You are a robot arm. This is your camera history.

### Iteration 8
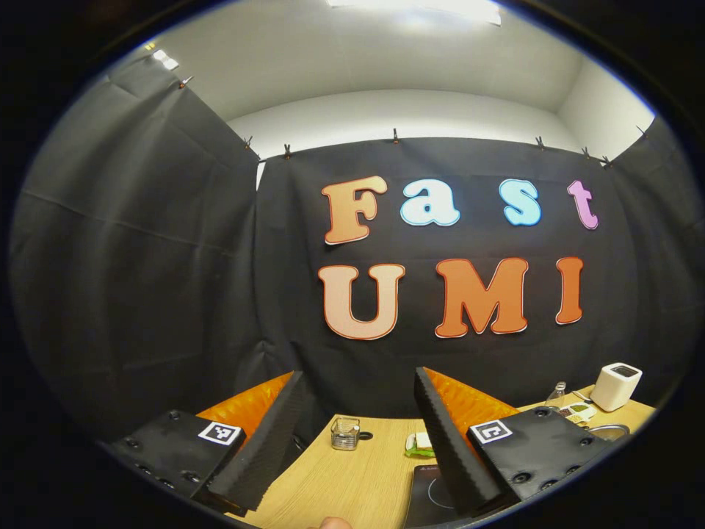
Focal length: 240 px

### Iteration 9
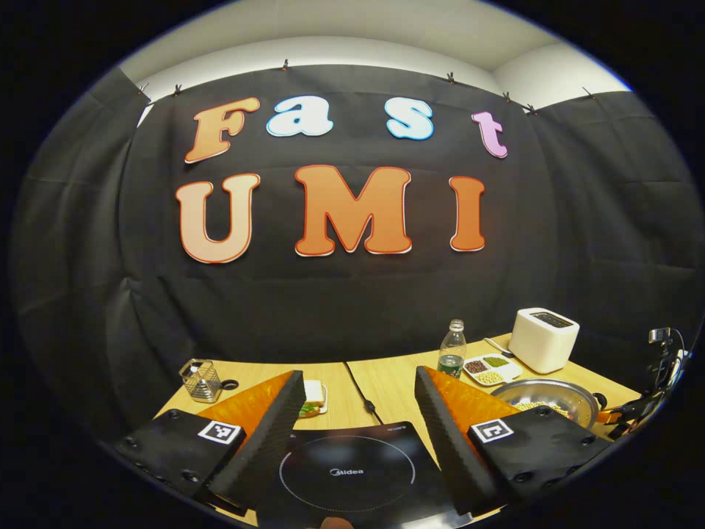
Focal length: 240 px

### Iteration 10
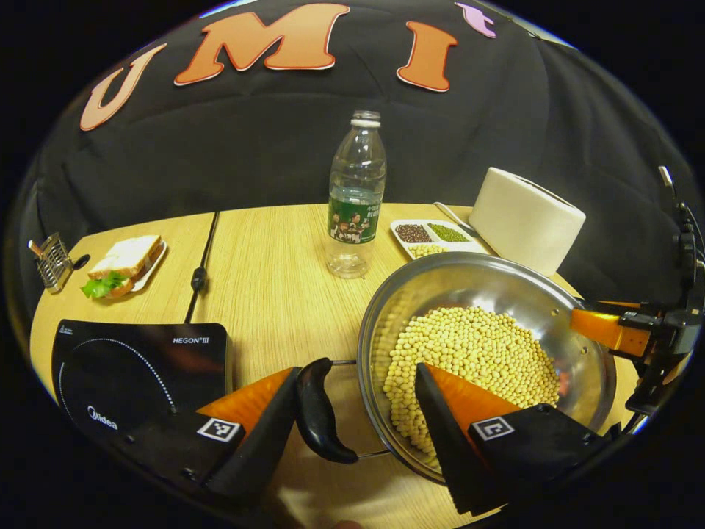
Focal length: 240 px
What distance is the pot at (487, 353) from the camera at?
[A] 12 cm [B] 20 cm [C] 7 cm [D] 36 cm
B
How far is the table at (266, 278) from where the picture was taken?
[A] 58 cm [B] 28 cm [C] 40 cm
B
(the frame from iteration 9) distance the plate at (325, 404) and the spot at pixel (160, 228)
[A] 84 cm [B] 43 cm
A
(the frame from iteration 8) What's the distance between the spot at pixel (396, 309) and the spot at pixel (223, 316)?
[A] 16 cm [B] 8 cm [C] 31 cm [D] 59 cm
D
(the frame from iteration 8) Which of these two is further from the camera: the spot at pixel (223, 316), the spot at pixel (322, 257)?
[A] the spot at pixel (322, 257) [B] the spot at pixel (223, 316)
A
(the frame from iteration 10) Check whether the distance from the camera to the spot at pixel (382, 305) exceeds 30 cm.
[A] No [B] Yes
A
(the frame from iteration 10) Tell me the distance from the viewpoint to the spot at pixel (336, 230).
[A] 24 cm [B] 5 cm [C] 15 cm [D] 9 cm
A
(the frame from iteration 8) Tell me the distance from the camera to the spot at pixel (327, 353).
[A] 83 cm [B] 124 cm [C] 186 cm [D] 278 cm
A
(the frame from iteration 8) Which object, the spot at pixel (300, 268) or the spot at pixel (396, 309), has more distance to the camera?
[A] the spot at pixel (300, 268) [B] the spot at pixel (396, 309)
A
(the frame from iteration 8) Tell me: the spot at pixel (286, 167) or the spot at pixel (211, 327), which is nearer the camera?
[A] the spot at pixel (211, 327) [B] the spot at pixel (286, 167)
A
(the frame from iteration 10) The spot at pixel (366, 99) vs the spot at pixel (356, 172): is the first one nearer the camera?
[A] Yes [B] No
B
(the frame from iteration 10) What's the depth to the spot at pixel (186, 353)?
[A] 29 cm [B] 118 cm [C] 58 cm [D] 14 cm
D
